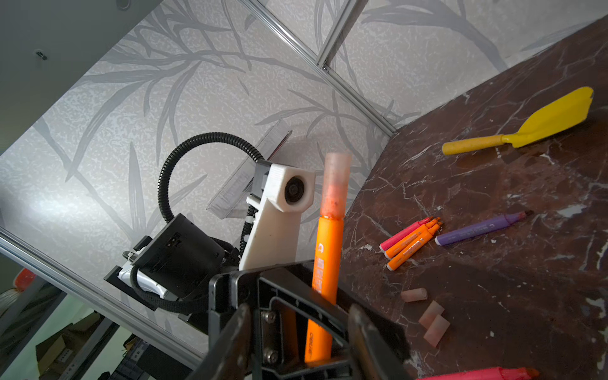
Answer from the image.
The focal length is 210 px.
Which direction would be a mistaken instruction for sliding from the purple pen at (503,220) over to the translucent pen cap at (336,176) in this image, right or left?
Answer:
Right.
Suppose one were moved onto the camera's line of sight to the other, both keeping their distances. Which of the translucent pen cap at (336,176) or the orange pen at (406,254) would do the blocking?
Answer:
The translucent pen cap.
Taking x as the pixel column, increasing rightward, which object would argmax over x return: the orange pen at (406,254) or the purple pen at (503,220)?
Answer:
The purple pen.
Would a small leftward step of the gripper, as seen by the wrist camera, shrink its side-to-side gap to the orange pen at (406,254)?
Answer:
No.
